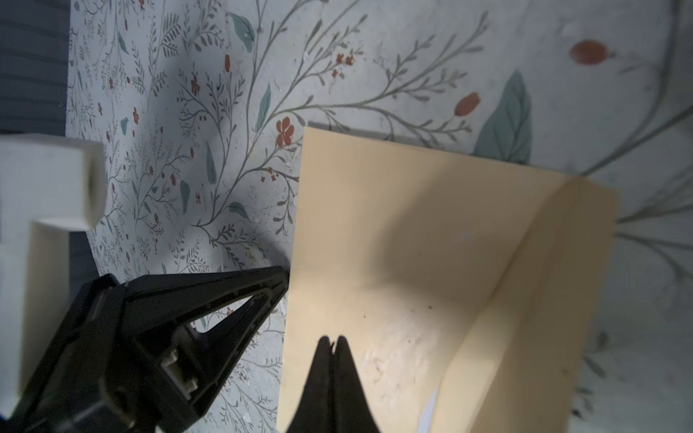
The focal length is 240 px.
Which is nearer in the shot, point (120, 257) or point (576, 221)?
point (576, 221)

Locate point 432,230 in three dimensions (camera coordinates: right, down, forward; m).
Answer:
(0.040, 0.007, 0.098)

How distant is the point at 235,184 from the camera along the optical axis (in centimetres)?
18.0

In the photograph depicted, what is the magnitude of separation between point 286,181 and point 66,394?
0.383 ft

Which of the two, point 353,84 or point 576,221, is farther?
point 353,84

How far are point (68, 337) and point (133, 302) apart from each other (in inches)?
1.01

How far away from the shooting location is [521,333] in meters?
0.087

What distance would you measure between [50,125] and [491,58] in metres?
0.851

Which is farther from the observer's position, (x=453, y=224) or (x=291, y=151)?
(x=291, y=151)

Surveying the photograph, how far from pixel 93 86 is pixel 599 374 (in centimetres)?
56.1

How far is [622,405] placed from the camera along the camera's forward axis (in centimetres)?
7.5

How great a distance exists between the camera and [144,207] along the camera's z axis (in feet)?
1.004

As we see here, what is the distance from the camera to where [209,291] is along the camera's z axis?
0.127m

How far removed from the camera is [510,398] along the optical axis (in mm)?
92

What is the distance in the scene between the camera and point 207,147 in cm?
19.4

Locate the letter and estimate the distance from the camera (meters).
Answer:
(431,407), 0.112 meters

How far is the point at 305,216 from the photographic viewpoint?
0.141 metres

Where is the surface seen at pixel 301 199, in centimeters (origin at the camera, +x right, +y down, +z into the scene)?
(-1.9, -0.6, 14.1)
